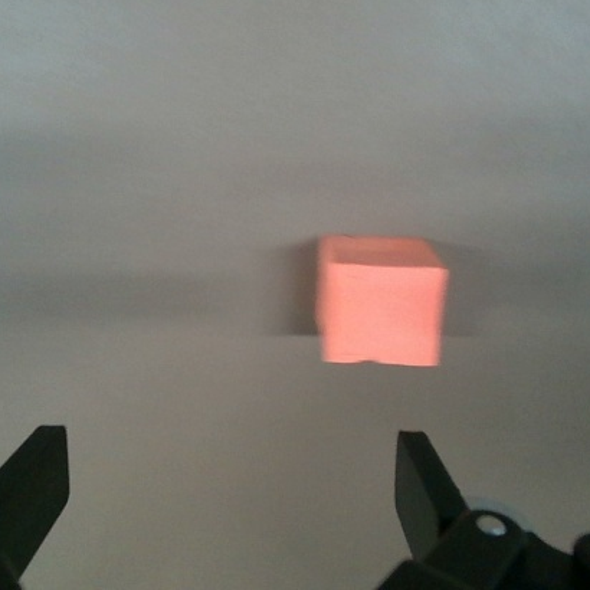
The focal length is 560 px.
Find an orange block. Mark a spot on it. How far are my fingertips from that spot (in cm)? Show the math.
Where the fingertips would meet: at (232, 461), depth ≈ 16.4 cm
Orange block: at (380, 284), depth ≈ 30.1 cm
Ahead = object depth - fingertip depth = 30.1 - 16.4 = 13.7 cm
Right of the fingertips ≈ 7.1 cm
Down from the fingertips ≈ -4.4 cm
Straight-line distance = sqrt(ahead^2 + right^2 + down^2) = sqrt(13.7^2 + 7.1^2 + (-4.4)^2) = 16.0 cm
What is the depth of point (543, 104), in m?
0.32
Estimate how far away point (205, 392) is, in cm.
38.8
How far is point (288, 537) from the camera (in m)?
0.42
